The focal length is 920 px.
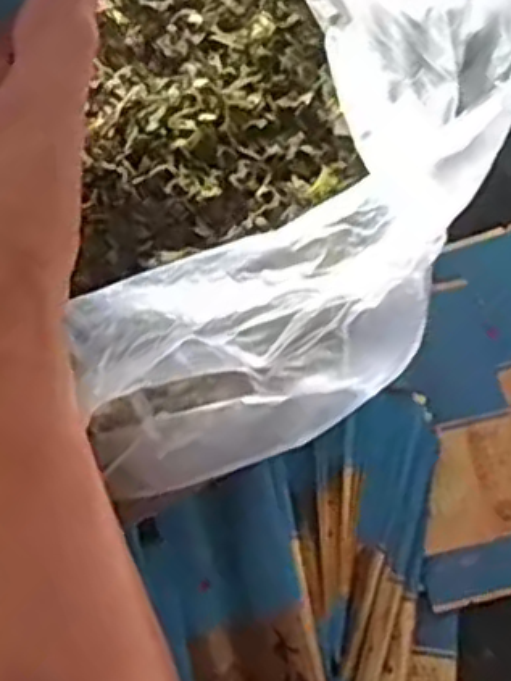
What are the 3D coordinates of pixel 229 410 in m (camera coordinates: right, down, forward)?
(-0.008, 0.022, 0.303)

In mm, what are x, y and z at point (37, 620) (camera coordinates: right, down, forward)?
(-61, 77, 266)

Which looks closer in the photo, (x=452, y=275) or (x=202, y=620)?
(x=202, y=620)

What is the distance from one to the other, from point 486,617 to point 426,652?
30 millimetres

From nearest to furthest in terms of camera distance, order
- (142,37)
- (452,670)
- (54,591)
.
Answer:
(54,591), (142,37), (452,670)

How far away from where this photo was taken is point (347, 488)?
36.4cm

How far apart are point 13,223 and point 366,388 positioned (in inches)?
4.75

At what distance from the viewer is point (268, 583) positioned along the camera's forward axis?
1.178 ft

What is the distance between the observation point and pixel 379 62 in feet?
1.019

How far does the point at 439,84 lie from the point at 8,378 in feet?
0.545

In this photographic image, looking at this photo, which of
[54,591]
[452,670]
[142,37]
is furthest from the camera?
[452,670]

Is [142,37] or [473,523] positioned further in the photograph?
[473,523]

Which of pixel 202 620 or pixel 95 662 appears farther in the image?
pixel 202 620

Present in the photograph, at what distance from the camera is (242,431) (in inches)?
11.82

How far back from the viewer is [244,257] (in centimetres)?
27.6

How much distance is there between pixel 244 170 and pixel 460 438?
0.155 meters

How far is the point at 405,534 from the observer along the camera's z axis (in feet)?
1.216

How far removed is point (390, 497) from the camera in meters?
0.370

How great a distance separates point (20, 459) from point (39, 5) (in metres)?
0.126

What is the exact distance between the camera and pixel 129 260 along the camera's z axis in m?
0.324

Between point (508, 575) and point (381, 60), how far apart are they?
215 mm

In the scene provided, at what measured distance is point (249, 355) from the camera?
279 mm

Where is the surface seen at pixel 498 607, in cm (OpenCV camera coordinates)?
(9.9, 10.7, 38.6)
